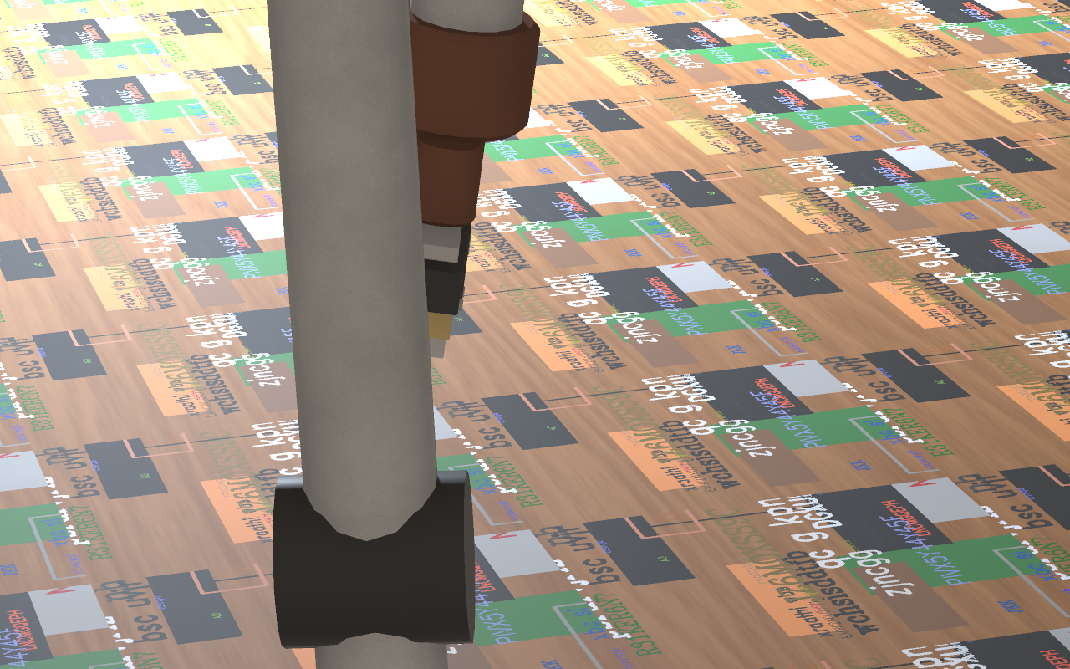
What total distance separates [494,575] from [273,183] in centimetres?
70.2

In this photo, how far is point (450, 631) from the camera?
1318mm

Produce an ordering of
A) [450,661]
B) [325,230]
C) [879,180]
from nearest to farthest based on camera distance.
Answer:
[325,230] → [450,661] → [879,180]

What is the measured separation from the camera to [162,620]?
167.6cm

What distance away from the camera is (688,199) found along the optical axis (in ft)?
7.534

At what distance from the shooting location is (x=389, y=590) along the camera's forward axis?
4.289ft

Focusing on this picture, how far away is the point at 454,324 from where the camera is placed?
6.810 ft

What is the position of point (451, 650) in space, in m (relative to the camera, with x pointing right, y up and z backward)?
(-0.034, -0.128, -1.629)

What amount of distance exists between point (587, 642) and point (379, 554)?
0.336 meters

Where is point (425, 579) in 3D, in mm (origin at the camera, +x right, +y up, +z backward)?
(-36, -80, -1306)

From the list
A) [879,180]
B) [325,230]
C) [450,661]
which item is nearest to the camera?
[325,230]

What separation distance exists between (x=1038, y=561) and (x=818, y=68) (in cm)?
94.1

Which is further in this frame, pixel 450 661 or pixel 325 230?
pixel 450 661

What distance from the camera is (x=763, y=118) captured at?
2.475 m

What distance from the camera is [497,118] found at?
61.69 inches

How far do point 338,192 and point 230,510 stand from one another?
565 millimetres

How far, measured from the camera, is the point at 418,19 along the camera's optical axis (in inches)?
61.53

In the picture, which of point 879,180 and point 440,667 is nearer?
point 440,667

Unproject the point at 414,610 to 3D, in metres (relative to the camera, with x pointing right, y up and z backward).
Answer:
(-0.039, -0.090, -1.311)

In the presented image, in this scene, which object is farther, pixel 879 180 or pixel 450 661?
pixel 879 180

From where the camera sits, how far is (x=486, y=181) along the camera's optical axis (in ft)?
7.725

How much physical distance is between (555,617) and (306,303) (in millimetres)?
406

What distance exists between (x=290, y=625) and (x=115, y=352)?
2.477ft
